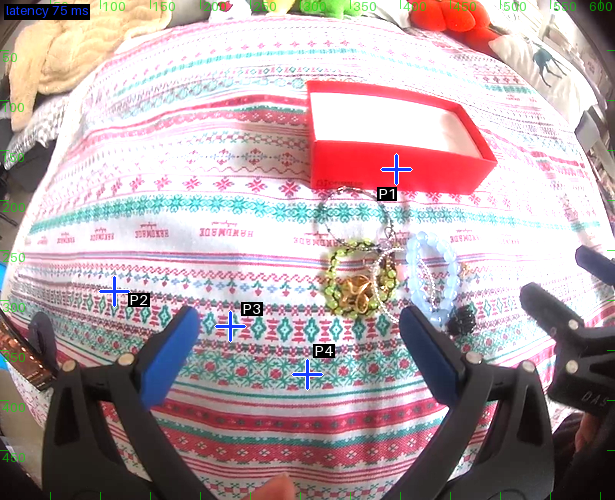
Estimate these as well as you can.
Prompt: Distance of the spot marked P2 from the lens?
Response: 16 cm.

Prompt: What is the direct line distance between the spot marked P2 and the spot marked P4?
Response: 17 cm.

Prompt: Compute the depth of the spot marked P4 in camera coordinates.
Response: 14 cm.

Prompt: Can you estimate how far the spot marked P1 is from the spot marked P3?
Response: 18 cm.

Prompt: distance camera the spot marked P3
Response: 15 cm.

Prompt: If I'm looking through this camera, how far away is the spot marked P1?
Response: 18 cm.

